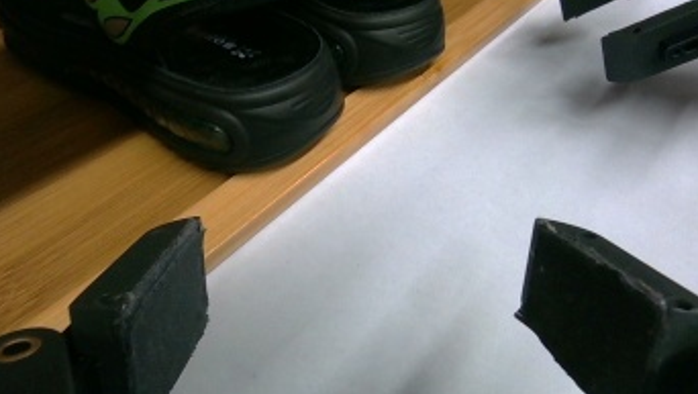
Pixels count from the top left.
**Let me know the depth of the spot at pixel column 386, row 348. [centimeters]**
14.1 cm

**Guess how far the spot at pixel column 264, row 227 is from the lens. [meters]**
0.163 m

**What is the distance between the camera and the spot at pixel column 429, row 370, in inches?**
5.5 in

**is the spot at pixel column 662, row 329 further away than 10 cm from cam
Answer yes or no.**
no

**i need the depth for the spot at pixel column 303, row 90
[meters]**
0.161 m

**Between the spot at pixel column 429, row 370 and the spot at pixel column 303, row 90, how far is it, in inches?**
4.1 in

